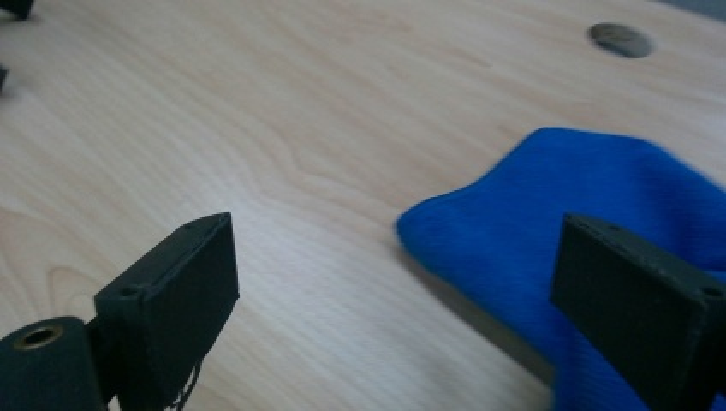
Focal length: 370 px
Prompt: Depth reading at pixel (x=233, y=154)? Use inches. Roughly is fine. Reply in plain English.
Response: Roughly 9in from the viewpoint.

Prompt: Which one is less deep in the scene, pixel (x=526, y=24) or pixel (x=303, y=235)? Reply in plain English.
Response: Pixel (x=303, y=235) is nearer.

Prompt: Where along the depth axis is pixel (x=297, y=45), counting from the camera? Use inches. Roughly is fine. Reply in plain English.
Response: I'd say 11in.

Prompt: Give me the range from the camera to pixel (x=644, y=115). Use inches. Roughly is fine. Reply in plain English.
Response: Approximately 10in.

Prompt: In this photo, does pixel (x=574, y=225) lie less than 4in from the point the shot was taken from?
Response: Yes.

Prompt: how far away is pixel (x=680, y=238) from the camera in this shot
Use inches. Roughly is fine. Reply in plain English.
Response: About 7in.

